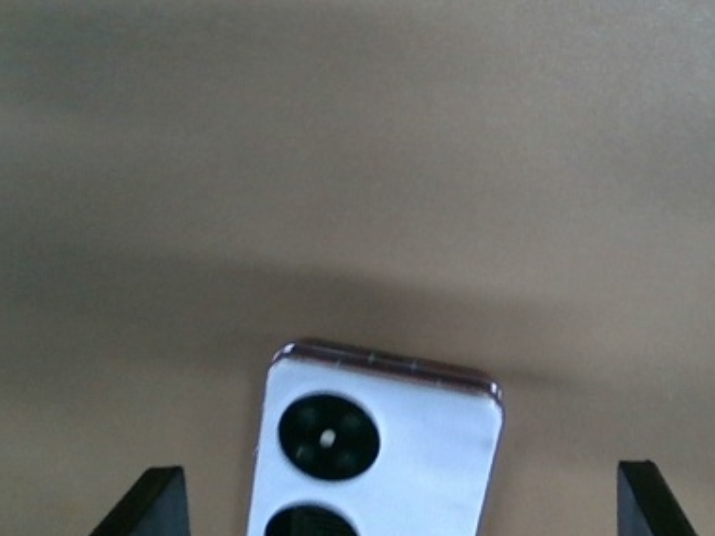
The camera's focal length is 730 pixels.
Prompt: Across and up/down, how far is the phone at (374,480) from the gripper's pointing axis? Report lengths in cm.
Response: Left: 1.2 cm / down: 2.8 cm

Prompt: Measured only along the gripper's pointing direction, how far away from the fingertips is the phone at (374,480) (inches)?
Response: 2.1 in

